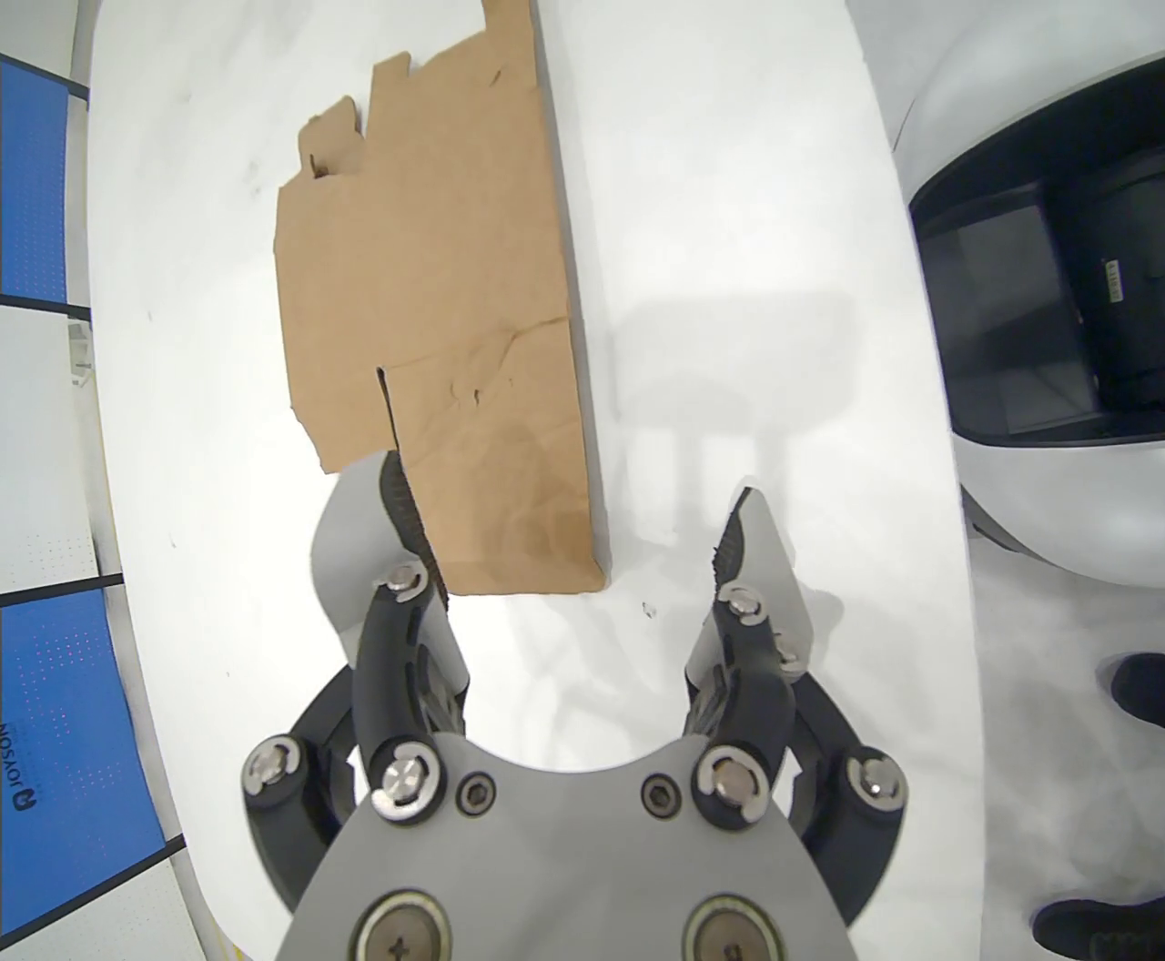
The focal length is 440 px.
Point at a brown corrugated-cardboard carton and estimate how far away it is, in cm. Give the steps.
Position in the image: (422, 271)
Edge pixels: (395, 57), (459, 593)
Apparent span = √((459 - 395)² + (593 - 57)²) = 540 px
Real span ≈ 22.5 cm
Distance = focal length × real span / apparent span = 440 × 22.5 / 540 = 18.3 cm
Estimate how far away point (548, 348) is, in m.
0.147
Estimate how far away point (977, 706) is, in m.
0.109
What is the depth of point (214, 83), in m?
0.255
